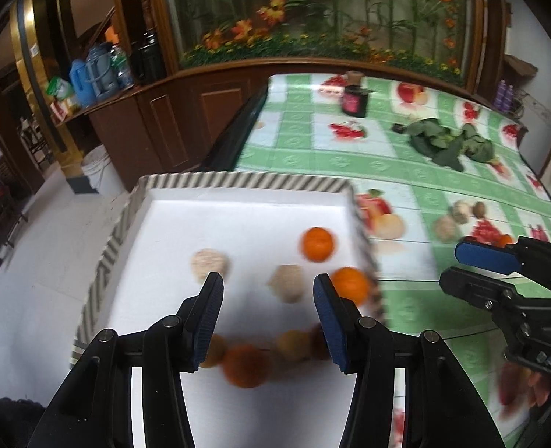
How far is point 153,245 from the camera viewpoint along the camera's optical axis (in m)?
0.20

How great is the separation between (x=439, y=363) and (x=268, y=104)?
1.674 ft

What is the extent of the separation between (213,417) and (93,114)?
1.56 meters

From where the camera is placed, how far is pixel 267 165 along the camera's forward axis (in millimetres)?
299

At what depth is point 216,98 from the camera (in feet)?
3.62

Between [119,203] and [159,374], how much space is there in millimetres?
1761

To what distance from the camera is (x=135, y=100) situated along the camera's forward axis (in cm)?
91.5

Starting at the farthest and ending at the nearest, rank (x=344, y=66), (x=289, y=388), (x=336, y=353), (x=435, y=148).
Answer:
(x=344, y=66) > (x=435, y=148) > (x=289, y=388) > (x=336, y=353)

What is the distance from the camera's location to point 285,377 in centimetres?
13.6

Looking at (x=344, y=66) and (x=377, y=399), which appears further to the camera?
(x=344, y=66)

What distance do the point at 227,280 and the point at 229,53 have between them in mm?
1216

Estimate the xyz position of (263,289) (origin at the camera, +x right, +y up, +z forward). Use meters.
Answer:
(-0.010, -0.053, 0.181)

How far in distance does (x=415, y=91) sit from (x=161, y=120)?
4.132 ft

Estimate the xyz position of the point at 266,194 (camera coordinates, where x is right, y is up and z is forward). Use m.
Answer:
(-0.009, 0.030, 0.232)

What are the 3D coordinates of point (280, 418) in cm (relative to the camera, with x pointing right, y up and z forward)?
(0.5, -13.5, 11.5)

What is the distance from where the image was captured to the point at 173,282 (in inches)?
7.07

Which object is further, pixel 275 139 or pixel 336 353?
pixel 275 139

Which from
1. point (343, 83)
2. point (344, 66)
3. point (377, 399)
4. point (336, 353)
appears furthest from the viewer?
point (344, 66)

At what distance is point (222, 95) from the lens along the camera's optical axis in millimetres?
1092

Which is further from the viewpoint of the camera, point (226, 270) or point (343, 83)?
point (343, 83)

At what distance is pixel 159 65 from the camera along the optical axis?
0.89 metres

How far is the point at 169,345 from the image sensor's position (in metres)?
0.06
